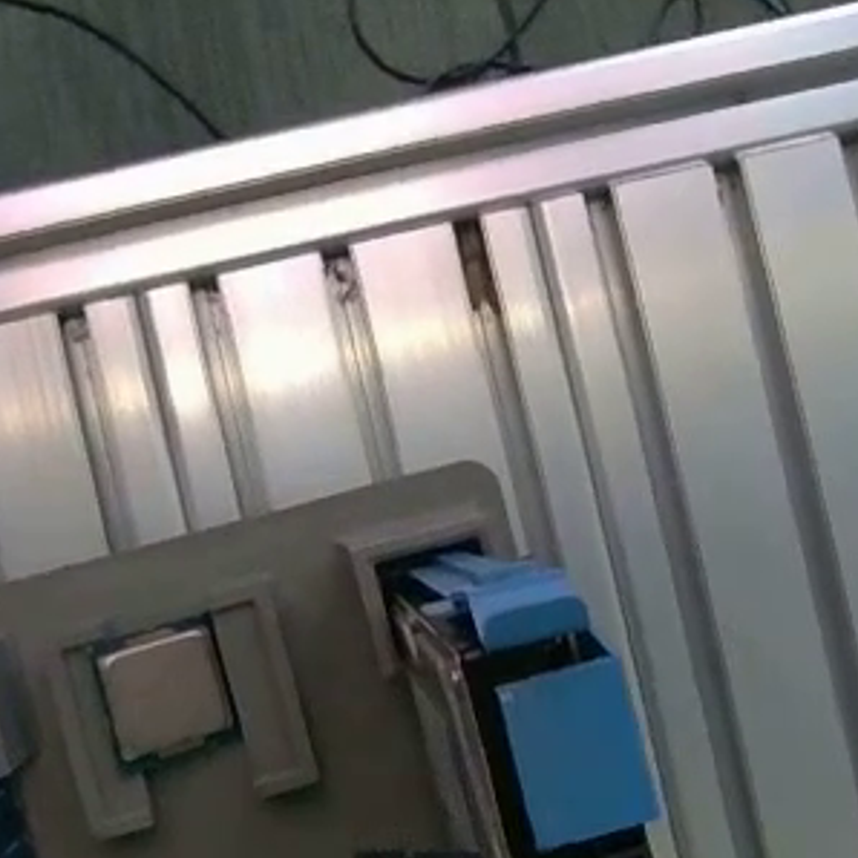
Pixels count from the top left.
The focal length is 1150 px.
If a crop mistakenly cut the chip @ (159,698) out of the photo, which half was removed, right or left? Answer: Left.
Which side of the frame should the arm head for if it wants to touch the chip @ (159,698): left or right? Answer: Left.
